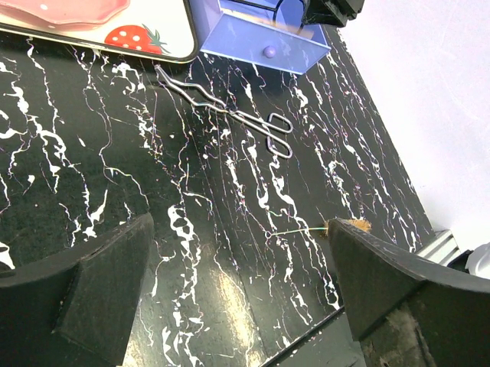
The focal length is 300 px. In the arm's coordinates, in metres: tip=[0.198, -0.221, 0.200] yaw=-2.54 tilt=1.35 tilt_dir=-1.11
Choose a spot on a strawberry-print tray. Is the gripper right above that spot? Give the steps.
Strawberry-print tray: pixel (147, 28)
Going straight down, the gripper lands at: (137, 274)
Offset right in the image ~ -0.044 m (measured parallel to the ground, though from here the point appears right of the landing spot)
Offset up in the image ~ 0.318 m
Image right, in the arm's axes = (cos(yaw), sin(yaw)) = (cos(-2.54), sin(-2.54)) = (-0.824, -0.566)
Image up, in the arm's axes = (-sin(yaw), cos(yaw)) = (0.566, -0.824)
Move = offset right * image right + offset up * image up = -0.044 * (-0.824, -0.566) + 0.318 * (0.566, -0.824) = (0.216, -0.237) m
Target = tip + move = (0.198, -0.221) + (0.216, -0.237) = (0.414, -0.458) m
Distance to move = sqrt(0.216**2 + (-0.237)**2) = 0.321 m
Lined up (within 0.02 m)? 0.321 >= 0.02, so no
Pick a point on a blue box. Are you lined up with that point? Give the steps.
Blue box: pixel (232, 34)
Going straight down, the gripper lands at: (137, 274)
Offset right in the image ~ 0.065 m
Offset up in the image ~ 0.340 m
Image right, in the arm's axes = (cos(yaw), sin(yaw)) = (cos(-2.54), sin(-2.54)) = (-0.824, -0.566)
Image up, in the arm's axes = (-sin(yaw), cos(yaw)) = (0.566, -0.824)
Move = offset right * image right + offset up * image up = 0.065 * (-0.824, -0.566) + 0.340 * (0.566, -0.824) = (0.139, -0.317) m
Target = tip + move = (0.198, -0.221) + (0.139, -0.317) = (0.337, -0.538) m
Distance to move = sqrt(0.139**2 + (-0.317)**2) = 0.346 m
Lined up (within 0.02 m)? 0.346 >= 0.02, so no
